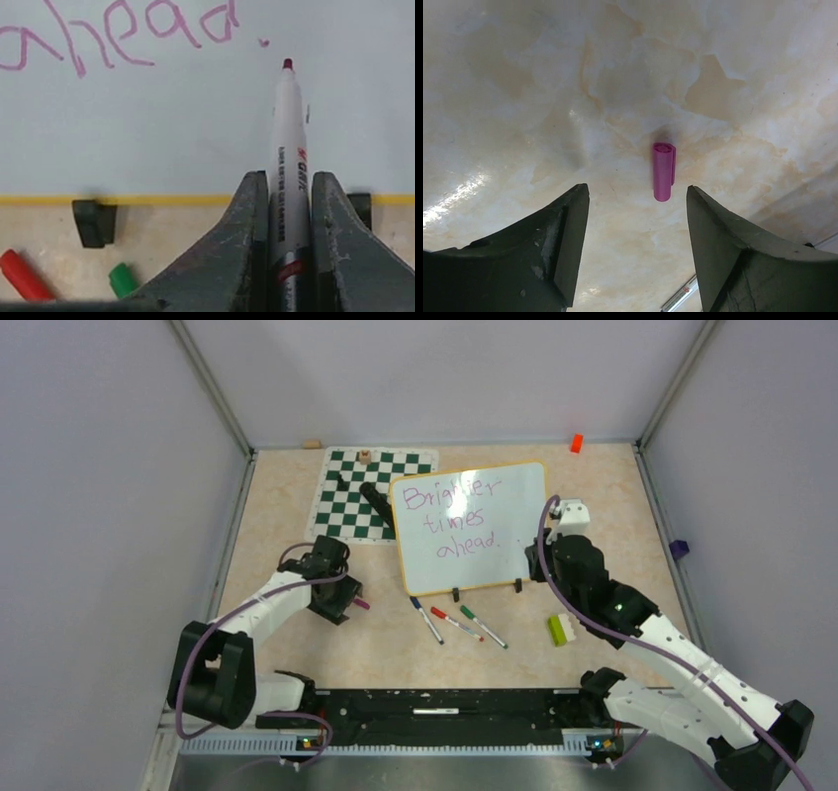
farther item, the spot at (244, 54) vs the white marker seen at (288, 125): The spot at (244, 54)
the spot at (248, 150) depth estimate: 0.316 m
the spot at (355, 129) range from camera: 0.292 m
